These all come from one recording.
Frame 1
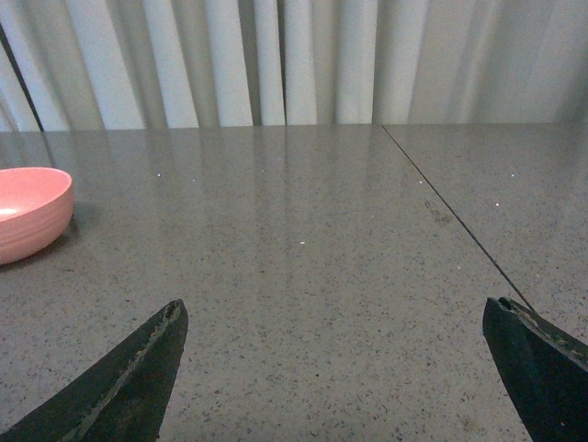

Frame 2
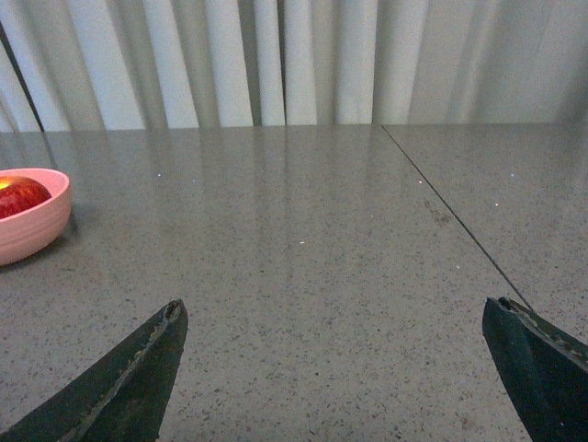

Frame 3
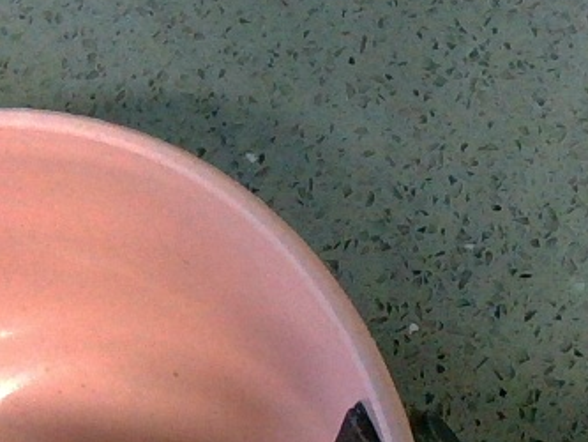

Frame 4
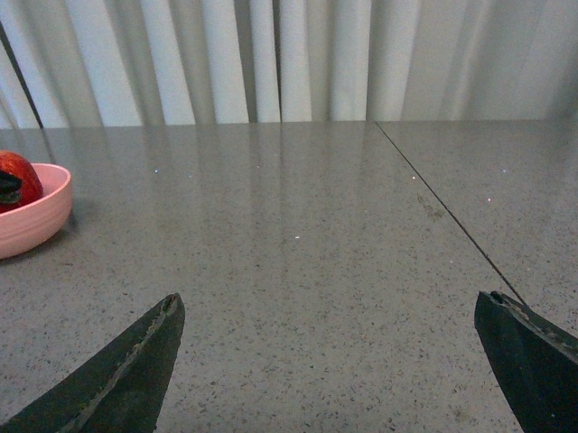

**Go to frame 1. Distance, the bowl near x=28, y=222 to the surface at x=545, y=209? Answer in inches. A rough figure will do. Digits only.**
20

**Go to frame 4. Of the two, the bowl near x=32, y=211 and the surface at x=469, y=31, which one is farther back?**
surface at x=469, y=31

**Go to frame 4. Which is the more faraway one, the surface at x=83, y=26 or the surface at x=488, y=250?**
surface at x=83, y=26

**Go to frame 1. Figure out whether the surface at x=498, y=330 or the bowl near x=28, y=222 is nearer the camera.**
surface at x=498, y=330

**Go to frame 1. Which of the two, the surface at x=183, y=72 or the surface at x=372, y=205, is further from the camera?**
surface at x=183, y=72

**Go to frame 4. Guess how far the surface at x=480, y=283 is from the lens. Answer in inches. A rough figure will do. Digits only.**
11

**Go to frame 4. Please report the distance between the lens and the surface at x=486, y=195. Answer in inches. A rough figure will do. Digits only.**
17

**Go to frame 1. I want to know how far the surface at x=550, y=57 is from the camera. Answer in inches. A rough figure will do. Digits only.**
27

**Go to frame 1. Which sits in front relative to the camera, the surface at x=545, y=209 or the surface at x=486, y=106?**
surface at x=545, y=209

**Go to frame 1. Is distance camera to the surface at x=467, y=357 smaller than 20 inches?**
Yes

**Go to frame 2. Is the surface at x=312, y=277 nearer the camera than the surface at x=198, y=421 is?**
No

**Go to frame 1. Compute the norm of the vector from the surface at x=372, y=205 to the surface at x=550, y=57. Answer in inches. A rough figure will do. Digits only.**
22

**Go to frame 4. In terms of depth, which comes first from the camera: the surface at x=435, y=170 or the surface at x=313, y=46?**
surface at x=435, y=170

